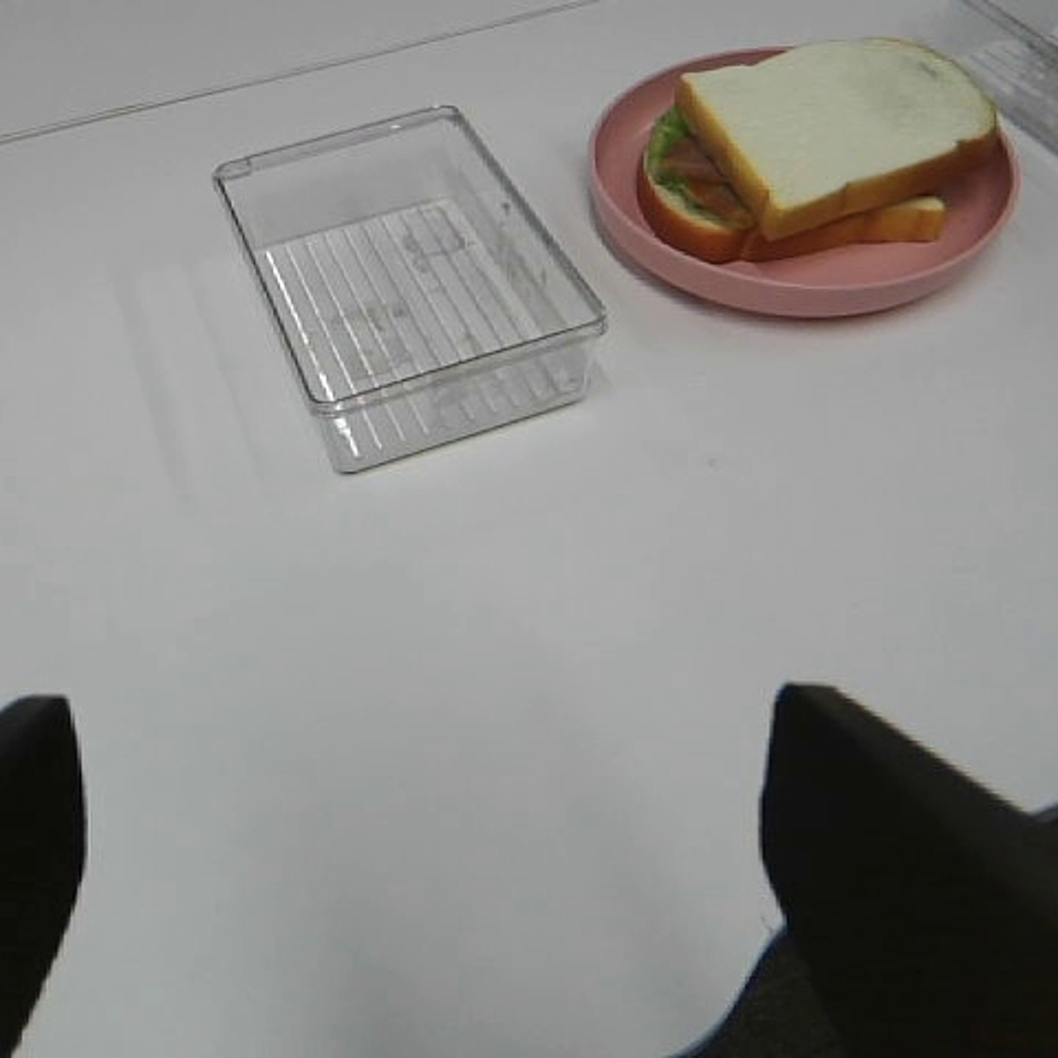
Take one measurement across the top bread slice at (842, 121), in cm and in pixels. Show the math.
Real size ≈ 13.6 cm
Edges: (715, 161), (970, 82)
Size in pixels = √((970 − 715)² + (161 − 82)²) = 267 px
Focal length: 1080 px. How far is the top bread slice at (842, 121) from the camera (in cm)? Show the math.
Depth = focal length × real size / size in pixels = 1080 × 13.6 / 267 = 55.0 cm
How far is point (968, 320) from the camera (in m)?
0.513
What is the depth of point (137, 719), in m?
0.402
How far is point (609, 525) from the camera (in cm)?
44.8
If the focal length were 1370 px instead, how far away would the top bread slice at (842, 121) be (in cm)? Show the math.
Depth = focal length × real size / size in pixels = 1370 × 13.6 / 267 = 69.8 cm
